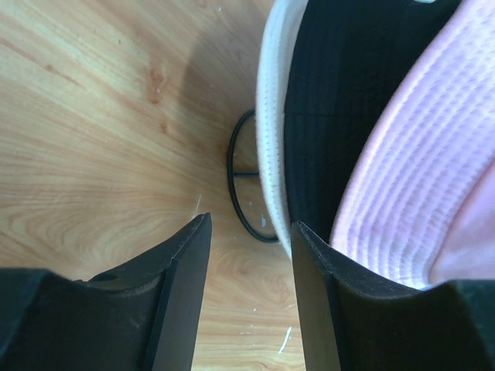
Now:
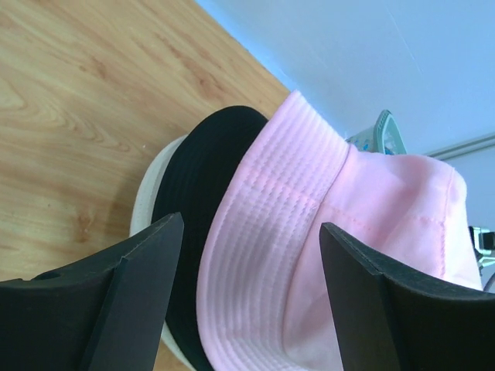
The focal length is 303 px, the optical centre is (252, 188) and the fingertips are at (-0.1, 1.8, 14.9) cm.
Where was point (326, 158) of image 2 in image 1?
out of view
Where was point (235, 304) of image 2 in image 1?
[390, 195]
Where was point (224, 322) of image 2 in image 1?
[365, 215]
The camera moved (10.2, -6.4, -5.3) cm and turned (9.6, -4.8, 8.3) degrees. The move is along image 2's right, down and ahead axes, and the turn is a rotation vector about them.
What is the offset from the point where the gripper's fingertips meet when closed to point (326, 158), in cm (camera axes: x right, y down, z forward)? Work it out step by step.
Same point in image 1: out of view, so can't triangulate
Depth ≈ 20.1 cm
Right of the camera = (x − centre x) × depth ÷ focal length = (326 − 252) × 20.1 ÷ 303 = 4.9 cm
Down from the camera = (y − centre y) × depth ÷ focal length = (158 − 188) × 20.1 ÷ 303 = -2.0 cm
From the fingertips = (right, down, depth) − fingertips = (4.9, -2.0, 20.1) − (-0.1, 1.8, 14.9) = (5.0, -3.8, 5.2) cm
Would the fingertips close on that exact spot? no
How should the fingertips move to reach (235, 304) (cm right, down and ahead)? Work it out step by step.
Same point in image 1: (390, 195)
Lens distortion: small
Corrected for the turn = (390, 195) rotated by (-9.6, 4.8, -8.3) degrees = (427, 224)
Disparity in x = 427 − 235 = 192 px
Pixels from centre = 427 − 252 = 175 px
Depth = (focal length × move right − pixels from centre × move ahead) ÷ disparity = (303 × 10.2 − 175 × (-5.3)) ÷ 192 = (3090.6 − (-927.5)) ÷ 192 = 4018.1 ÷ 192 = 20.9 cm
Right of the camera = (x − centre x) × depth ÷ focal length = (235 − 252) × 20.9 ÷ 303 = -1.2 cm
Down from the camera = (y − centre y) × depth ÷ focal length = (304 − 188) × 20.9 ÷ 303 = 8.0 cm
From the fingertips = (right, down, depth) − fingertips = (-1.2, 8.0, 20.9) − (-0.1, 1.8, 14.9) = (-1.1, 6.2, 6.0) cm
Would the fingertips close on that exact spot? no
